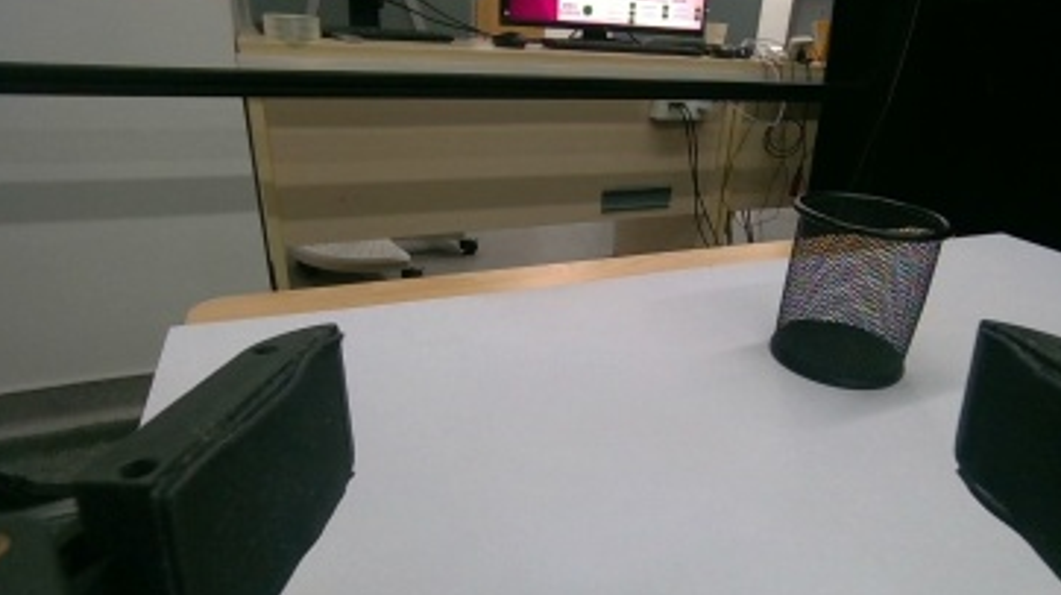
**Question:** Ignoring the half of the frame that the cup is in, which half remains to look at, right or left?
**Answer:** left

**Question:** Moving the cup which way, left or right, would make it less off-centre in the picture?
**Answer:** left

